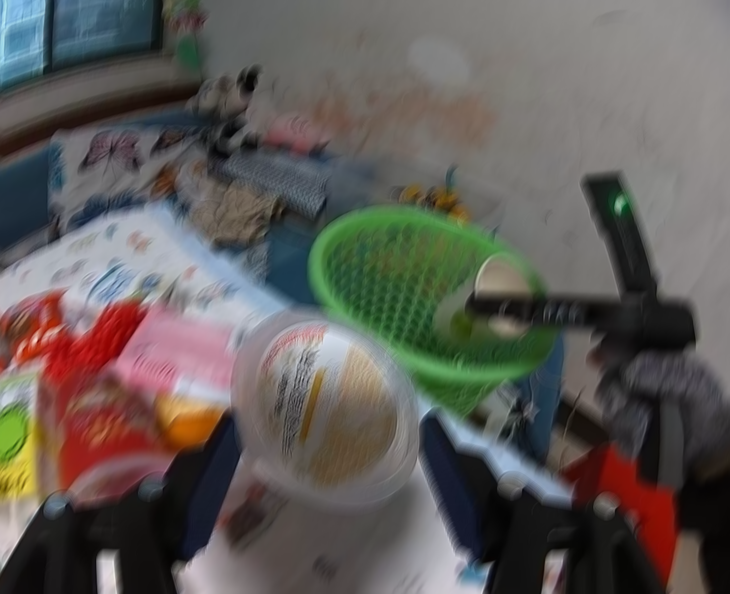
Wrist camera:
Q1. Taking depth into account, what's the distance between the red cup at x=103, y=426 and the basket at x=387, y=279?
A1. Approximately 41.1 cm

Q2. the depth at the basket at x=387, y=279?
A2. Approximately 49.8 cm

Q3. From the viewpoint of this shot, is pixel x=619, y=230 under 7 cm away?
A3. Nope

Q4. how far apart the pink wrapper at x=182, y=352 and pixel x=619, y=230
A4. Approximately 28.7 cm

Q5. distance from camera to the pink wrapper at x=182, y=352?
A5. Approximately 20.1 cm

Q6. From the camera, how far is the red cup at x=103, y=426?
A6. Approximately 13.2 cm

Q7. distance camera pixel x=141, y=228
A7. Approximately 41.9 cm

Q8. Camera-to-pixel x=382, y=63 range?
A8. Approximately 92.3 cm

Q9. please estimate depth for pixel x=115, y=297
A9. Approximately 24.8 cm

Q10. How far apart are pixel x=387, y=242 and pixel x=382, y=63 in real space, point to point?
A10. Approximately 80.7 cm

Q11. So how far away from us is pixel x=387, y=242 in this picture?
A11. Approximately 46.1 cm

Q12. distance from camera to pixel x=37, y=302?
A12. Approximately 23.8 cm

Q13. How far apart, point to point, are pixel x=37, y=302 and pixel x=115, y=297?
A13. Approximately 11.5 cm

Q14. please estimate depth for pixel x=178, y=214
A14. Approximately 94.1 cm

